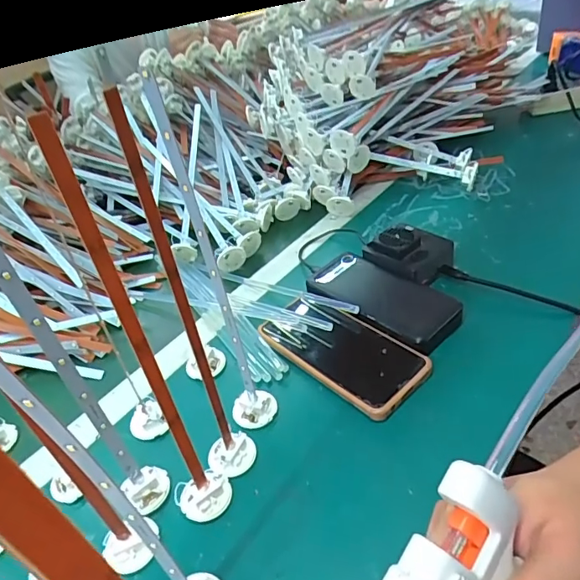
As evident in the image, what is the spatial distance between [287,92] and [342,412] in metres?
0.47

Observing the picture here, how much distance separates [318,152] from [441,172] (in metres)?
0.17

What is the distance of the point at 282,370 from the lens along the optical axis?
462 millimetres

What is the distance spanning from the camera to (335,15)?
0.95 metres

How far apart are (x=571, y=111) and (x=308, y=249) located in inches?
20.97

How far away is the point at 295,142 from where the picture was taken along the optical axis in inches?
26.86

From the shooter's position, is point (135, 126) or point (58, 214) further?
point (135, 126)

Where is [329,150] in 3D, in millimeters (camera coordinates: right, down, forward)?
(52, -181, 635)

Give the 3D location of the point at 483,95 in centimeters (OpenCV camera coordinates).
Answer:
(29.7, -29.9, 75.0)

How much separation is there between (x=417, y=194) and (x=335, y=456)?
42.0 centimetres

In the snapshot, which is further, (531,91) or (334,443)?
(531,91)

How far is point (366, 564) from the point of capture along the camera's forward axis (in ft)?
1.07

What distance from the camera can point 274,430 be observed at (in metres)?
0.42

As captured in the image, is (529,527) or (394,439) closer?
(529,527)

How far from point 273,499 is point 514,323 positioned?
27.9 cm

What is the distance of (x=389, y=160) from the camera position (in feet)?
2.29

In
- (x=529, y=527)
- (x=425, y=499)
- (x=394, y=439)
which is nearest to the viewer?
(x=529, y=527)

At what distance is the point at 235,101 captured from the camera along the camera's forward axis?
2.579 ft

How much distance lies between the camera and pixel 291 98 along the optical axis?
0.68m

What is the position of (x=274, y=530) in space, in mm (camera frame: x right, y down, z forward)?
(-11, 174, 354)

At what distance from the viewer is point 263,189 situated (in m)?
0.70

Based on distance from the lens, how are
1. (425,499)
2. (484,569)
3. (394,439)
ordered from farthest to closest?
1. (394,439)
2. (425,499)
3. (484,569)

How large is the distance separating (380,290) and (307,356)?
10.7 centimetres
